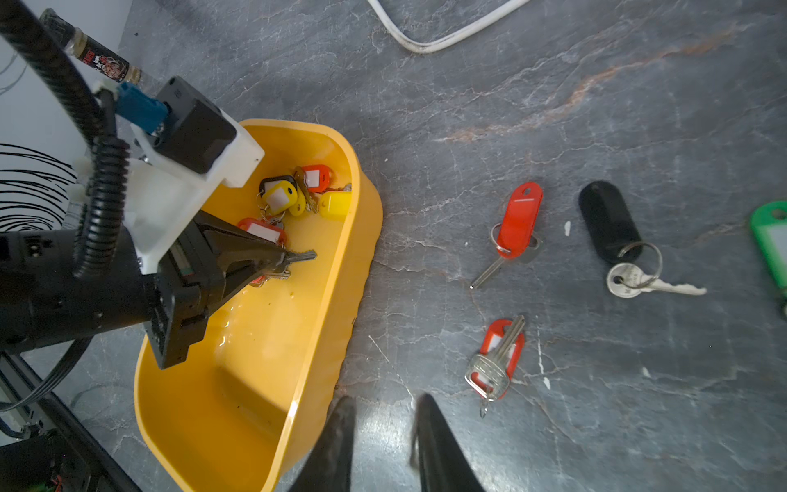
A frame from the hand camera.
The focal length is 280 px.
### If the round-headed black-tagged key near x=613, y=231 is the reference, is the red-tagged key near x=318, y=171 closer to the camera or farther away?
farther

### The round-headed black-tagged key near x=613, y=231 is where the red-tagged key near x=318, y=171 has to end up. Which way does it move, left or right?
right

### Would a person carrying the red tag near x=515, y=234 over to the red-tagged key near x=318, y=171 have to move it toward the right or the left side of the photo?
left

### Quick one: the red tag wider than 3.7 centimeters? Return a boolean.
false

